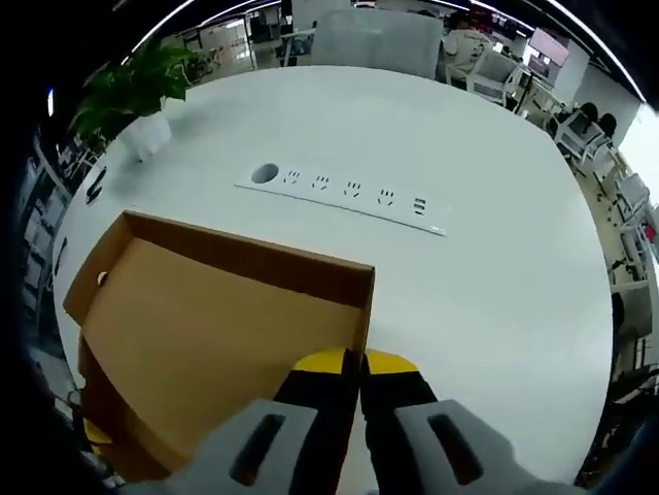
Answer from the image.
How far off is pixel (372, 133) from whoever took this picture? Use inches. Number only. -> 13
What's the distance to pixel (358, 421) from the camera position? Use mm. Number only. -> 148
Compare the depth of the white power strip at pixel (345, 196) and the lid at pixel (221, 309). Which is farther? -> white power strip
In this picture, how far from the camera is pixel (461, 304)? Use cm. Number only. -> 20
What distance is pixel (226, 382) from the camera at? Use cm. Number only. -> 11
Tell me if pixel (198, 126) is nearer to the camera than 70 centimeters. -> Yes.
